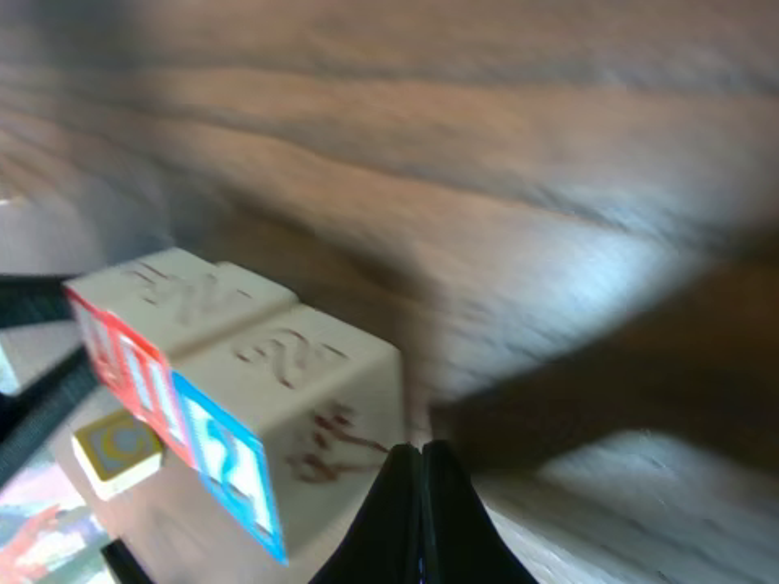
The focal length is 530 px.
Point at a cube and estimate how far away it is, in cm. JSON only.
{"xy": [291, 388], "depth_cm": 8.5}
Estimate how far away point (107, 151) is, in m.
0.16
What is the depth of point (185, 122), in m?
0.12
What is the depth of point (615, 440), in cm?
6.9
